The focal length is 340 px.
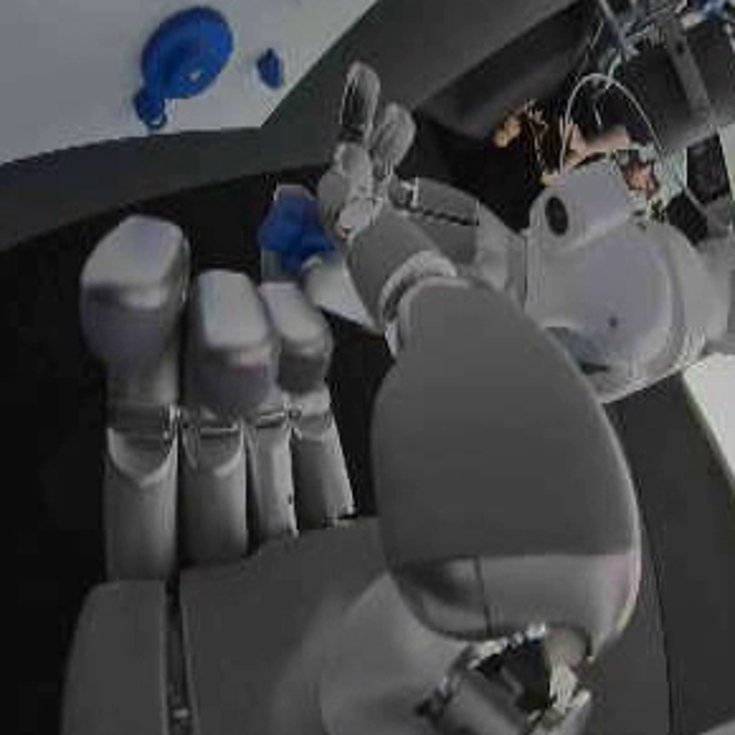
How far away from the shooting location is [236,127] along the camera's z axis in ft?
1.01

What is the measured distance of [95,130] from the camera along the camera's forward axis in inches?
6.28

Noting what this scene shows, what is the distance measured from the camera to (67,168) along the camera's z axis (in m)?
0.17

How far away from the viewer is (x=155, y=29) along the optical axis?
0.418 ft

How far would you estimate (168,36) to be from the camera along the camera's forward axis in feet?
0.42

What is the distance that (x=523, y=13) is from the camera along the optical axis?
1.292 feet

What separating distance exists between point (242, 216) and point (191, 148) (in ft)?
1.93

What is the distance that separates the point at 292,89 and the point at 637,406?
2502mm

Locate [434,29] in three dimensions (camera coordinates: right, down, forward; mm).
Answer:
(89, -336, 337)

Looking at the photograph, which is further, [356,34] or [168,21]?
[356,34]

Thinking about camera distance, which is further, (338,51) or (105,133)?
(338,51)

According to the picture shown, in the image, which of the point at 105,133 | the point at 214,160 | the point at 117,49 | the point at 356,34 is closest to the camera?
the point at 117,49

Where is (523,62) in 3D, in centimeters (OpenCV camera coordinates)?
(63.6, -95.4, 105.4)

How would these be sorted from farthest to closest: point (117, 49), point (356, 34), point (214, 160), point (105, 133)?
point (214, 160)
point (356, 34)
point (105, 133)
point (117, 49)

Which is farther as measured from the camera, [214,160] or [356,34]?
[214,160]

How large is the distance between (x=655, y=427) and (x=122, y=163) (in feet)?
8.37

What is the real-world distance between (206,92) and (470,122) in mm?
1418

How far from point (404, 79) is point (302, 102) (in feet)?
0.64

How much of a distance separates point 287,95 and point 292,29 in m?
0.11

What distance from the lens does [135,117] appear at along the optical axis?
0.592 ft

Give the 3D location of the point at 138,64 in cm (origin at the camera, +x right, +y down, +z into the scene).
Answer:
(-13.7, -14.2, 14.1)

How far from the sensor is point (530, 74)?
106.2 centimetres

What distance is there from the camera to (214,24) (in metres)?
0.14
